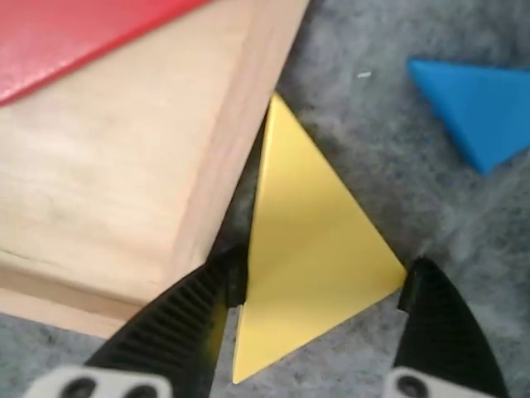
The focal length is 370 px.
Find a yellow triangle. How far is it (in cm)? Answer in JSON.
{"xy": [310, 249], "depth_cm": 10.8}
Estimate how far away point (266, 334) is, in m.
0.121
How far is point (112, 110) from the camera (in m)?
0.096
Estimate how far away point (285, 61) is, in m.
0.091
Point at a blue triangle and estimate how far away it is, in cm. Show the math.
Position in the image: (484, 109)
Edges: (464, 156), (472, 66)
Span in the image = √((472 - 464)² + (156 - 66)²) = 90 px
True span ≈ 2.3 cm
Distance from the camera = focal length · true span / span in the image = 370 · 2.3 / 90 = 9.5 cm
